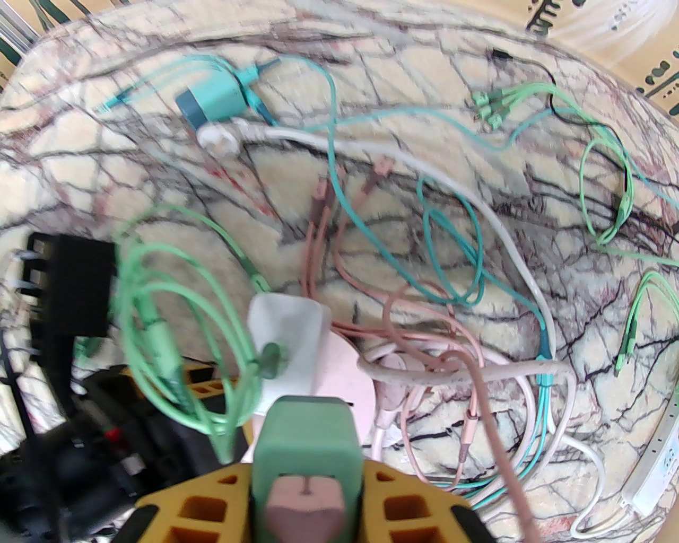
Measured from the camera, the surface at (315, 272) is 23.9 cm away.
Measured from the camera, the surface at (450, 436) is 21.6 cm away.
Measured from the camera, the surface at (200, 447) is 14.1 cm away.
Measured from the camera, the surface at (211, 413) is 13.9 cm away.
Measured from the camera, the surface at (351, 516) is 6.5 cm away.
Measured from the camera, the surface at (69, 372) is 12.9 cm away.
